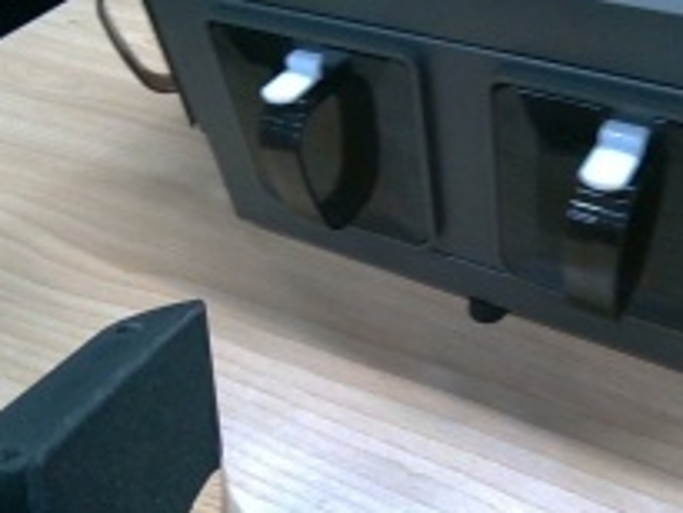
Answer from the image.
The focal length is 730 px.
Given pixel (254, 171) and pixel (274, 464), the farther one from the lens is pixel (254, 171).
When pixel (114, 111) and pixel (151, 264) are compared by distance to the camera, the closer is pixel (151, 264).
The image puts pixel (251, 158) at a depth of 27.4 centimeters.
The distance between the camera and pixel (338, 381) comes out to 24.8 centimeters.
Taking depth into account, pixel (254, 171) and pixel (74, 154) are 14.5 centimeters apart.
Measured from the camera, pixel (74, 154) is 38.7 centimeters away.
